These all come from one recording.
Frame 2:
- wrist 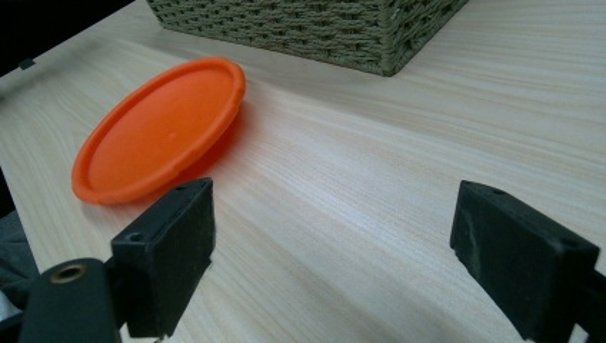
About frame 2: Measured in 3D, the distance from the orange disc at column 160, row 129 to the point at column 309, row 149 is 14 centimeters.
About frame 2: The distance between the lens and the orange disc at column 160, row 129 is 26 centimeters.
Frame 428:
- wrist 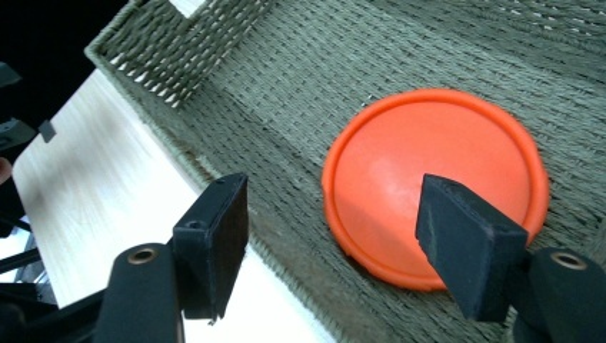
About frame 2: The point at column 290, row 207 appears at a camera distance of 17 centimeters.
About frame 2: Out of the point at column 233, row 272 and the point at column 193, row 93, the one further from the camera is the point at column 193, row 93.
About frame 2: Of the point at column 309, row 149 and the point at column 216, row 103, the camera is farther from the point at column 216, row 103.
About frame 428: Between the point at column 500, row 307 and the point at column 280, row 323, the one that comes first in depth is the point at column 500, row 307.
